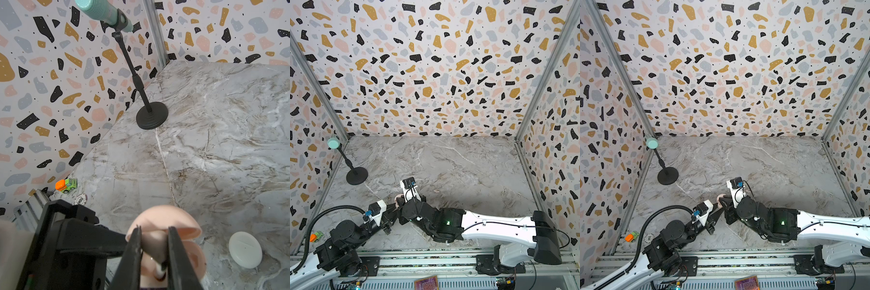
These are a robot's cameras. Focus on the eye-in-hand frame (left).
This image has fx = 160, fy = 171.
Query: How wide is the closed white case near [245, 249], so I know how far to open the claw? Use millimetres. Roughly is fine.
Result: about 49mm
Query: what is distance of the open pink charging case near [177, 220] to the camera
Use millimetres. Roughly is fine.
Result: about 102mm
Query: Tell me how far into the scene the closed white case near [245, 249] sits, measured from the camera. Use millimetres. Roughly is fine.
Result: about 268mm
